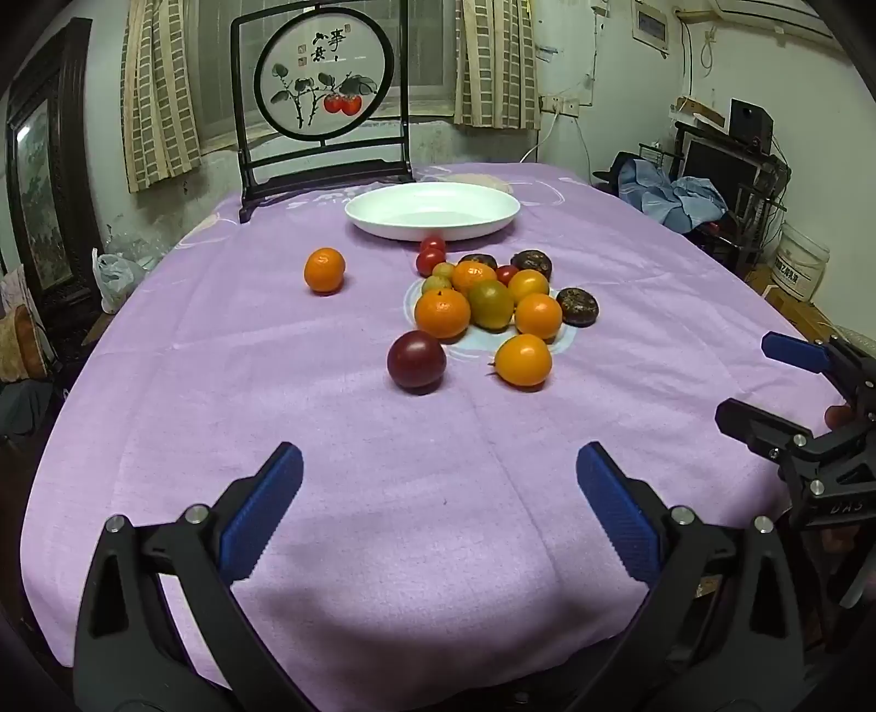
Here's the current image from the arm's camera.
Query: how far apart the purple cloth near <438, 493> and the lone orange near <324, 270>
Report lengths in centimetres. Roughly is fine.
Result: The vector from the purple cloth near <438, 493> to the lone orange near <324, 270> has a length of 23 cm.
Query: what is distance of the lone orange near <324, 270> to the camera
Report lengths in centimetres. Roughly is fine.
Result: Relative to the camera, the lone orange near <324, 270> sits at a depth of 30 cm.
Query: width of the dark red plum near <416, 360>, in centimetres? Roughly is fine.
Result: A grasp on the dark red plum near <416, 360> requires a jaw opening of about 4 cm.
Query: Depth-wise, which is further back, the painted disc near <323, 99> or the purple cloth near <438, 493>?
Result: In this photo, of the painted disc near <323, 99> and the purple cloth near <438, 493>, the more distant one is the painted disc.
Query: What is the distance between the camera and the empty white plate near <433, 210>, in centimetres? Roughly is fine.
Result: In camera coordinates, the empty white plate near <433, 210> has a depth of 51 cm.
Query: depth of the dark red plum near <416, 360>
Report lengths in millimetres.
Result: The dark red plum near <416, 360> has a depth from the camera of 210 mm.
